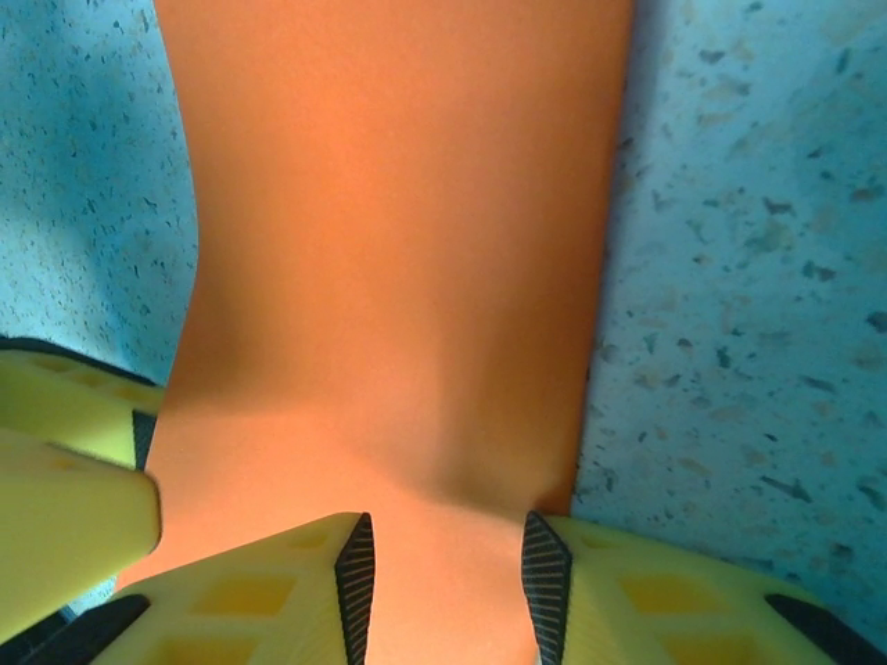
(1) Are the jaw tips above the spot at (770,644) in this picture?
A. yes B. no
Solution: A. yes
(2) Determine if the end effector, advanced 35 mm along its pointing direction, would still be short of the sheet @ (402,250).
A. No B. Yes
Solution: A. No
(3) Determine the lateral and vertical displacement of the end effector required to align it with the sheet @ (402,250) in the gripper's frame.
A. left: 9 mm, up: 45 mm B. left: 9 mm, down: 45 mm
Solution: A. left: 9 mm, up: 45 mm
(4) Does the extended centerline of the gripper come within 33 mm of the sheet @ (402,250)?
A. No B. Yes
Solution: A. No
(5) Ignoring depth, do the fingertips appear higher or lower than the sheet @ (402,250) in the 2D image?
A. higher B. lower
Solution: B. lower
